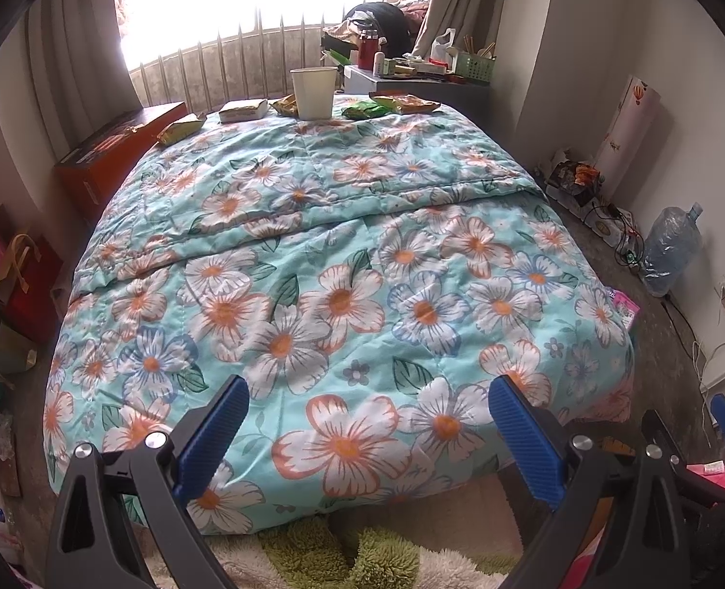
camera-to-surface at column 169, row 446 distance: 61 mm.
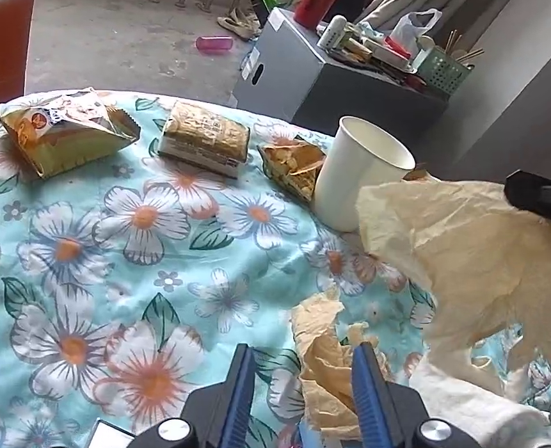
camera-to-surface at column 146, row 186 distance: 287 mm.
